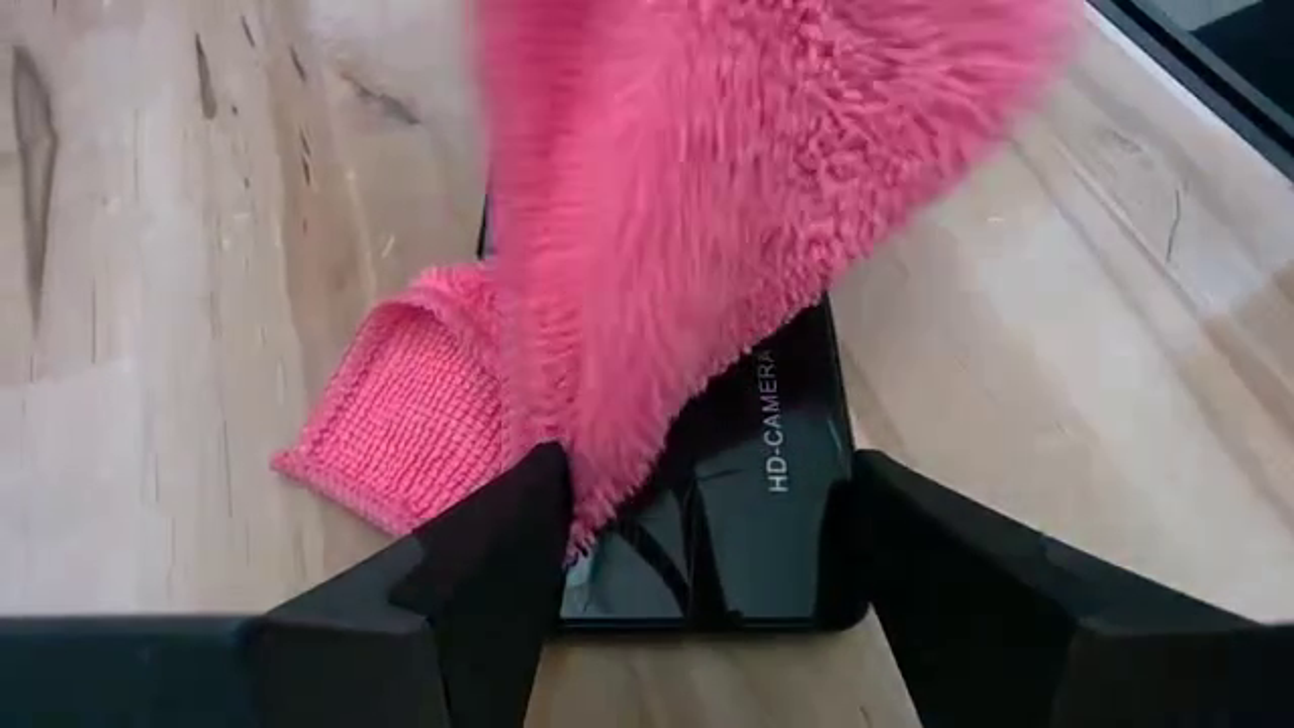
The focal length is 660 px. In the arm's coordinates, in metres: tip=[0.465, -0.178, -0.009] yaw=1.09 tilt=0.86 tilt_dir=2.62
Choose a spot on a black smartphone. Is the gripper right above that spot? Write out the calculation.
Black smartphone: at (749, 486)
Going straight down, the gripper lands at: (713, 485)
Error right in the image ≈ 0.006 m
Error up in the image ≈ 0.000 m
Image right, in the arm's axes = (cos(yaw), sin(yaw)) = (cos(1.09), sin(1.09)) = (0.462, 0.887)
Image up, in the arm's axes = (-sin(yaw), cos(yaw)) = (-0.887, 0.462)
Move = error right × image right + error up × image up = 0.006 × (0.462, 0.887) + 0.000 × (-0.887, 0.462) = (0.003, 0.005) m
Target = tip + move = (0.465, -0.178) + (0.003, 0.005) = (0.468, -0.173) m
Length of the move = √(0.003² + 0.005²) = 0.006 m
Lined up (within 0.02 m)? 0.006 < 0.02, so yes
